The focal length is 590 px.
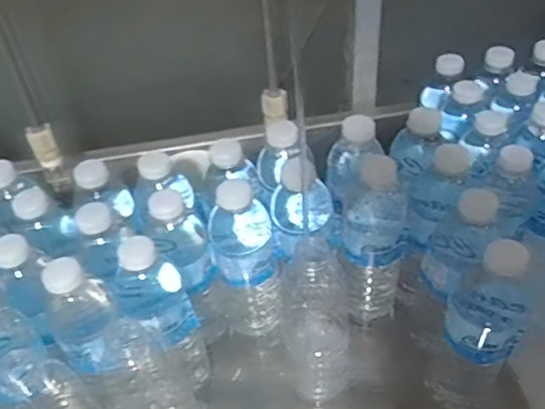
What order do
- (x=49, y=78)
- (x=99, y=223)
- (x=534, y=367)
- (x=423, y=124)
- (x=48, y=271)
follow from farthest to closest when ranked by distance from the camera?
(x=49, y=78)
(x=534, y=367)
(x=423, y=124)
(x=99, y=223)
(x=48, y=271)

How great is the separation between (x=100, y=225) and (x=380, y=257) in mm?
272

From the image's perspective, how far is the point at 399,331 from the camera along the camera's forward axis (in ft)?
2.083

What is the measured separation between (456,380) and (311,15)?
1.440ft

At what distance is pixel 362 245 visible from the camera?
1.881 feet

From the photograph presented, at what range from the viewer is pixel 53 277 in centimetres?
47.8

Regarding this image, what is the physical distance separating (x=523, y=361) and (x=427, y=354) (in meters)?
0.139

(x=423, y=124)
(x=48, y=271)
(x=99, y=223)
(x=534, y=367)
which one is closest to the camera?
(x=48, y=271)

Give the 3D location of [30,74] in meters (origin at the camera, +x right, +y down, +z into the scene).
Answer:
(-0.284, -0.152, 0.706)

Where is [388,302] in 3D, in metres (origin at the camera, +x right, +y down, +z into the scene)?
(0.131, 0.111, 0.667)

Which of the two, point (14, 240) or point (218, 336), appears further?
point (218, 336)

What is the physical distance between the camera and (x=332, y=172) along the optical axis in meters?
0.608

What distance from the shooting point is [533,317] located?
2.187 ft

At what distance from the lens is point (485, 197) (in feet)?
1.637

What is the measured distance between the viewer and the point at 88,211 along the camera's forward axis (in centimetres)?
52.1

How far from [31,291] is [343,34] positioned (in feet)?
1.639

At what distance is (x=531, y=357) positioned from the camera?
659 millimetres

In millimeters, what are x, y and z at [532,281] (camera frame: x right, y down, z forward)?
(294, 88, 671)

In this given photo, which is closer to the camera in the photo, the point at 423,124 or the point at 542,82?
the point at 423,124

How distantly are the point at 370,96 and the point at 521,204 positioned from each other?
0.235m

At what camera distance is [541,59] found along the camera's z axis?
28.72 inches

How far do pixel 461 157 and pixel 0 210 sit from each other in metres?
0.440

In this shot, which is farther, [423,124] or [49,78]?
[49,78]
